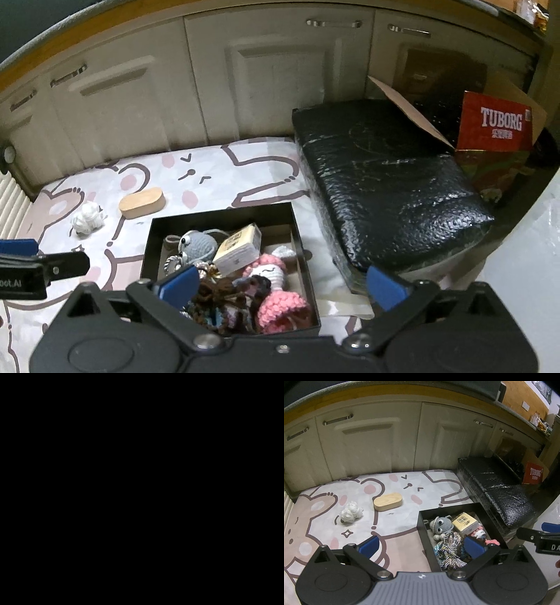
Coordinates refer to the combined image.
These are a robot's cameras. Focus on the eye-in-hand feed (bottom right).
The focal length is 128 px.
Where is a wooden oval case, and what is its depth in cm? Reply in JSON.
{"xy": [388, 501], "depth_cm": 37.9}
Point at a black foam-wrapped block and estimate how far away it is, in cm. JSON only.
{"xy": [496, 491], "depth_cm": 39.1}
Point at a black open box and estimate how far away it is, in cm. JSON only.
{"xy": [422, 525], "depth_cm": 30.1}
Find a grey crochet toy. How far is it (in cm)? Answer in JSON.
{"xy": [441, 524], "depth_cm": 31.0}
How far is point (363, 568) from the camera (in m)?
0.07
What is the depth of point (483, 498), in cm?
39.9
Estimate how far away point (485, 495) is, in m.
0.39
